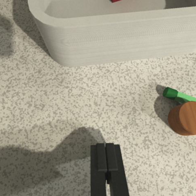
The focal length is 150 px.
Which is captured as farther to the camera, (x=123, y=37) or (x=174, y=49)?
(x=174, y=49)

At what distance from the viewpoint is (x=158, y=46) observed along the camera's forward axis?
15.0 cm

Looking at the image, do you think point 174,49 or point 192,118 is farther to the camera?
point 174,49

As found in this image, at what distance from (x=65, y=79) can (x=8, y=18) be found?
0.359 ft

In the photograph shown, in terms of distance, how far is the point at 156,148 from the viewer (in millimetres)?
143

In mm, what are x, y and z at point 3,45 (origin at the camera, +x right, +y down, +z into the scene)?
(-107, -60, 169)

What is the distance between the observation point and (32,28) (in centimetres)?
17.7

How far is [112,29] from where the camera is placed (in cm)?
11.7

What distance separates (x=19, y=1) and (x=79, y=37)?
13.2 centimetres

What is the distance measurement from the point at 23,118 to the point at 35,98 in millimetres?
23

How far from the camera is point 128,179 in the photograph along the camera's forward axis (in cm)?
13.4

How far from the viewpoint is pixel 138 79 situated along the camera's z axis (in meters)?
0.163

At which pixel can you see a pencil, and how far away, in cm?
(185, 98), 14.8 cm

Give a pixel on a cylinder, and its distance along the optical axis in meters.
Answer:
[190, 119], 0.132 meters

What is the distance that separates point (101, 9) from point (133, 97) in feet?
0.386

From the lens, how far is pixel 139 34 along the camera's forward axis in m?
0.129

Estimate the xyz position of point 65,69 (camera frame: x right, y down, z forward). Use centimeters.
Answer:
(-3.5, -3.2, 16.3)

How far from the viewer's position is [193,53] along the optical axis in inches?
6.92
